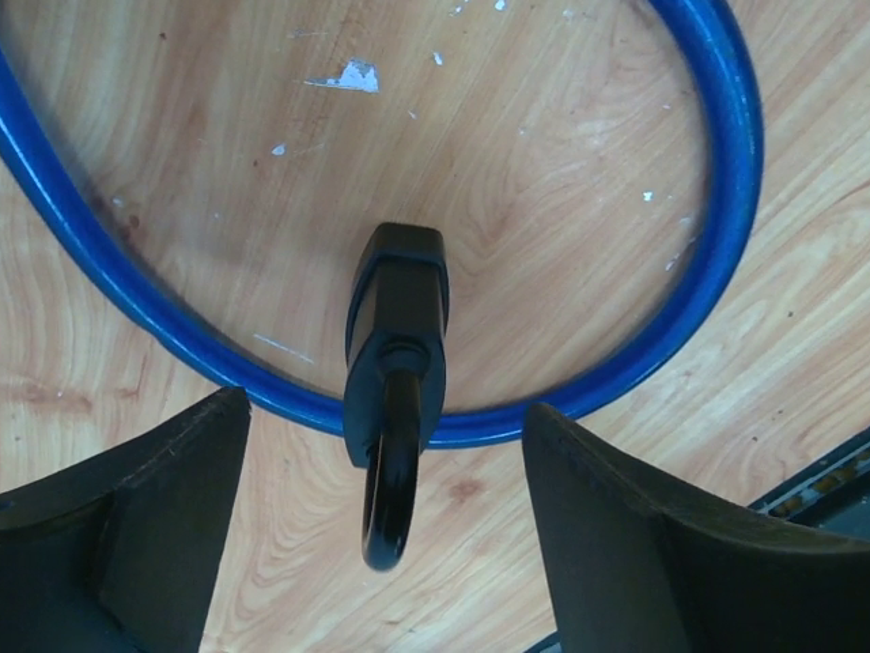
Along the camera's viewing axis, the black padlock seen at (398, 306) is 14 cm out.
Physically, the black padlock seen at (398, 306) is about 9 cm in length.
